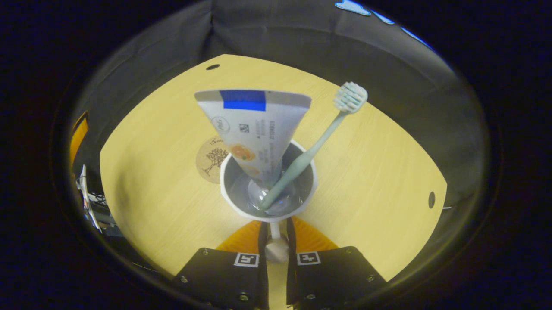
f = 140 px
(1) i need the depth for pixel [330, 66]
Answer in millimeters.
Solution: 325
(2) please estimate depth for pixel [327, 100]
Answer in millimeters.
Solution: 295
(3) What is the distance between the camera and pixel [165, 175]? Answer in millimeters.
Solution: 212
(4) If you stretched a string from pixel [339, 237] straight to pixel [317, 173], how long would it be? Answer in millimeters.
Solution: 128
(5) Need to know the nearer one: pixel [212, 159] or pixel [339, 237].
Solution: pixel [339, 237]
